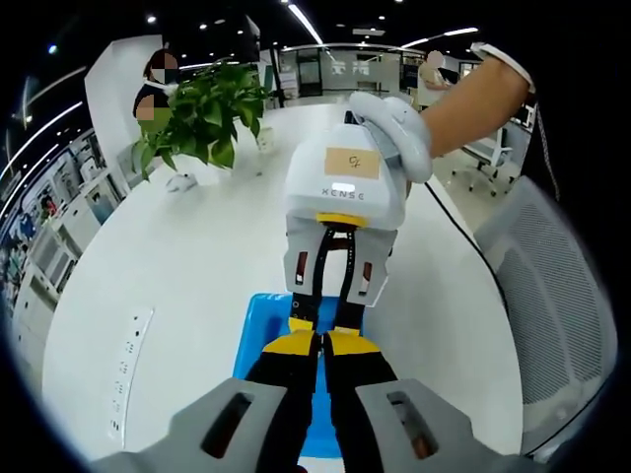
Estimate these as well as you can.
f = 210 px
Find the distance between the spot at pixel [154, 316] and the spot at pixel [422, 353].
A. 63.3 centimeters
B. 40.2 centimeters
B.
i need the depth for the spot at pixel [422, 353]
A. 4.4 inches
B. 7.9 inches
B.
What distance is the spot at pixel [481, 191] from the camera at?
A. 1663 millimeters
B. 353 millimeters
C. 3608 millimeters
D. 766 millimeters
A.
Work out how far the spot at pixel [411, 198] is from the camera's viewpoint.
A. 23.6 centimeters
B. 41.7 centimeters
B.
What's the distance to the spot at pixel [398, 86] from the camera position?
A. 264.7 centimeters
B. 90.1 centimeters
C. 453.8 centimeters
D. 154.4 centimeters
C.
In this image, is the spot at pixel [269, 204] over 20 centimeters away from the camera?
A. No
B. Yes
B.
